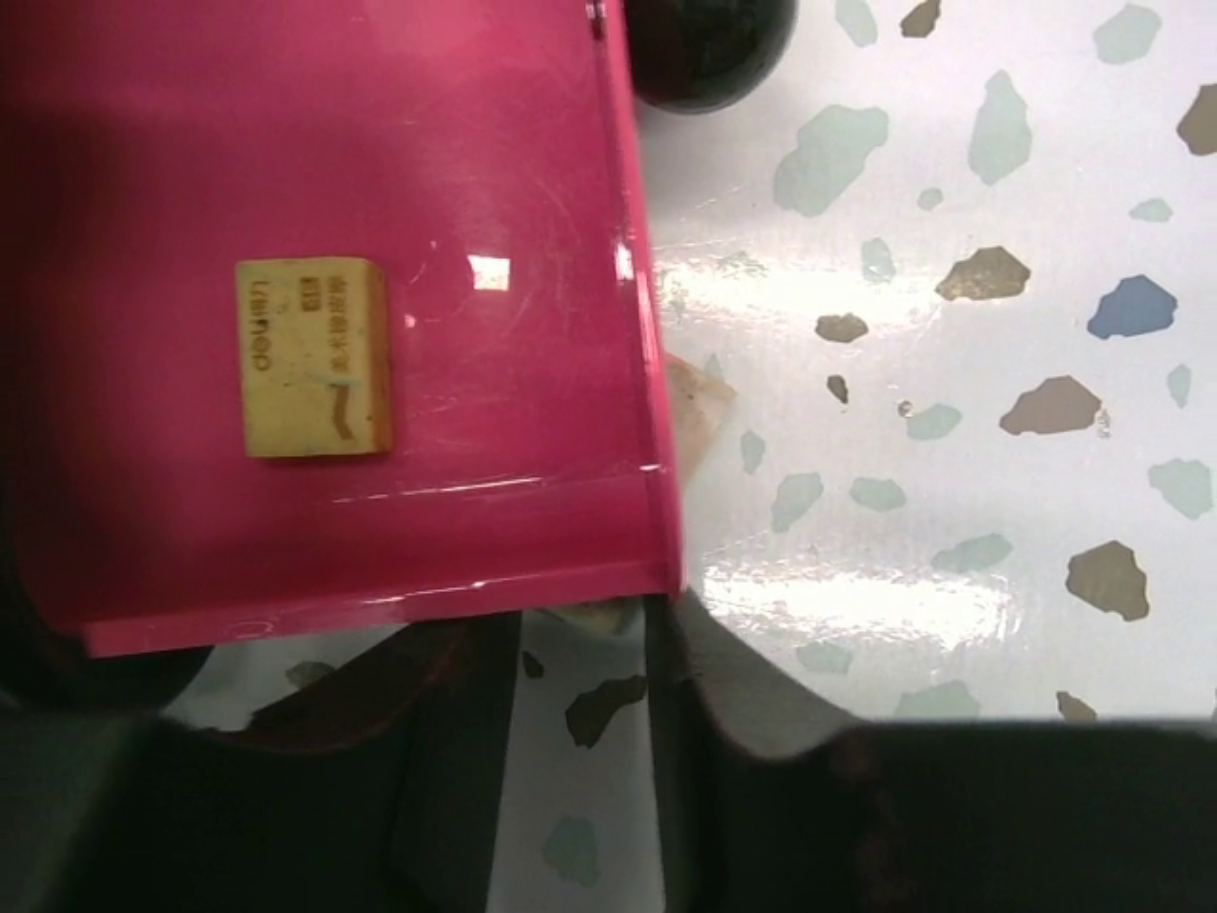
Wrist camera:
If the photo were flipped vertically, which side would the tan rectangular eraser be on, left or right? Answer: left
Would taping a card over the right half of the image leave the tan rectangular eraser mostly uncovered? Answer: yes
